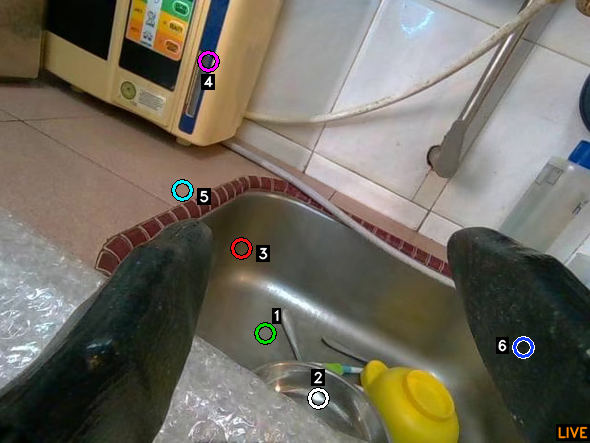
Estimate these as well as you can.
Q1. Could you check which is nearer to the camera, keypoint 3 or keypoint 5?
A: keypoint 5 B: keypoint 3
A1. A

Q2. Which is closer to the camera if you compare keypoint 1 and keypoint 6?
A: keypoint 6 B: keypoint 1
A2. A

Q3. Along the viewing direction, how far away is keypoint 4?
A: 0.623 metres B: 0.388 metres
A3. B

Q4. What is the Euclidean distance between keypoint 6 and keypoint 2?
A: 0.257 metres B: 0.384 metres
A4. B

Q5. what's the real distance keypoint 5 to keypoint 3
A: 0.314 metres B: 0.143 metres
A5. B

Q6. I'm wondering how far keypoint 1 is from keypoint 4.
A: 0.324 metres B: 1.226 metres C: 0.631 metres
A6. A

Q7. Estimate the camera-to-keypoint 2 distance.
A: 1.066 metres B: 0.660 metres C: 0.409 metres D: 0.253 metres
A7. C

